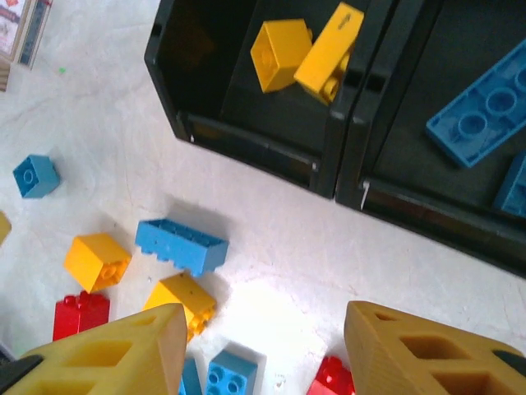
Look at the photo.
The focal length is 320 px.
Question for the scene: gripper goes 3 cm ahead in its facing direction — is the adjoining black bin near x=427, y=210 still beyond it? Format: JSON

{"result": true}

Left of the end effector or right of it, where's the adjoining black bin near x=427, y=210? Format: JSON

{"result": "right"}

